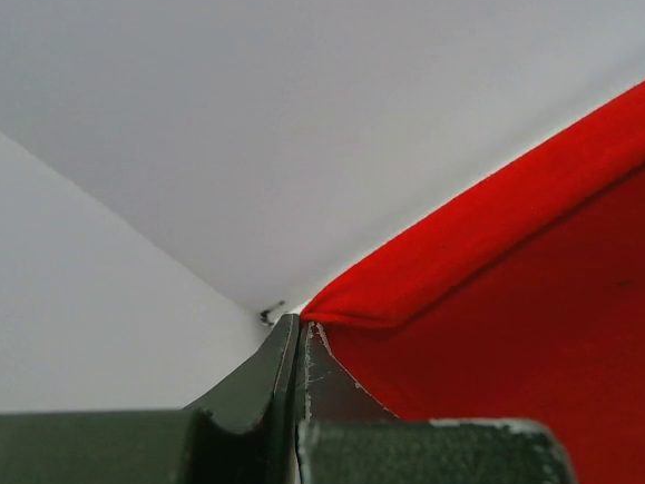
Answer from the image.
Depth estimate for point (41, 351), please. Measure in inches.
13.9 in
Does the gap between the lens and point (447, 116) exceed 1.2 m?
no
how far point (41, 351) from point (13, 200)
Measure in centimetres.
15.9 cm
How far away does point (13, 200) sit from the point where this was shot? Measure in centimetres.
41.7 cm
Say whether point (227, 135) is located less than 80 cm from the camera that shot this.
yes
